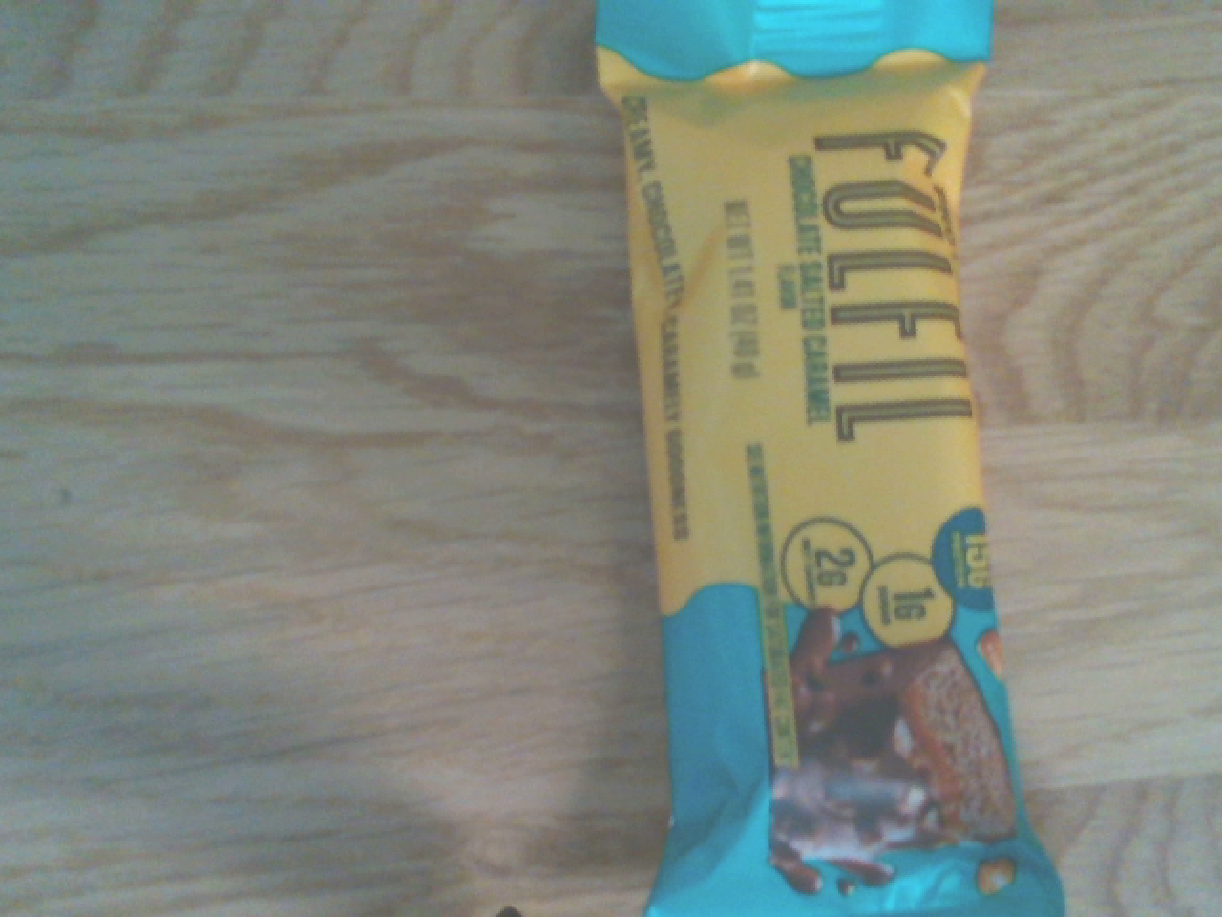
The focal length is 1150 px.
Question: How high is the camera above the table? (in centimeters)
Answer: 16.5 cm

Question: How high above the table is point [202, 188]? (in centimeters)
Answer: 0.0 cm

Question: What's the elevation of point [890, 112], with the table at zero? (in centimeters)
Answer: 1.6 cm

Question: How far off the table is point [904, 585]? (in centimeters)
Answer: 1.9 cm

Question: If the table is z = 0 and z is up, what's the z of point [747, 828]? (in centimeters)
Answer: 1.8 cm

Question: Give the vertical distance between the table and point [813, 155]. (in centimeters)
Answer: 1.8 cm

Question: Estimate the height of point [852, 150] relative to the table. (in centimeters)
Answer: 1.8 cm

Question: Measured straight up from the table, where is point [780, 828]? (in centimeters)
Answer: 1.8 cm

